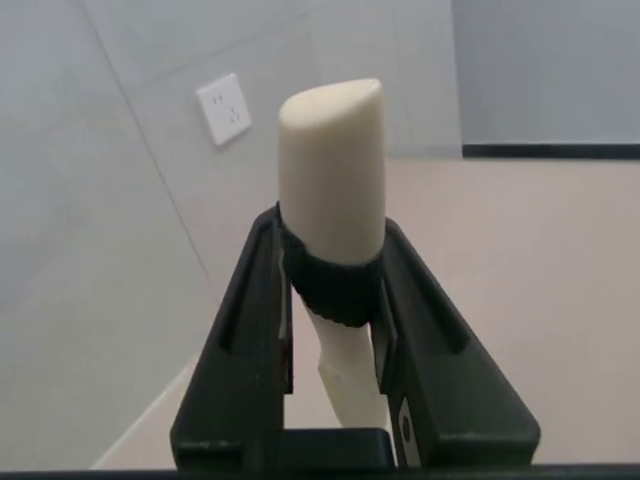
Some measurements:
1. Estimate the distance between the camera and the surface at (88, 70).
In this image, the depth of the surface at (88, 70) is roughly 484 mm.
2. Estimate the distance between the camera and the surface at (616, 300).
In this image, the depth of the surface at (616, 300) is roughly 642 mm.
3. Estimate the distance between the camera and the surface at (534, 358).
In this image, the depth of the surface at (534, 358) is roughly 582 mm.
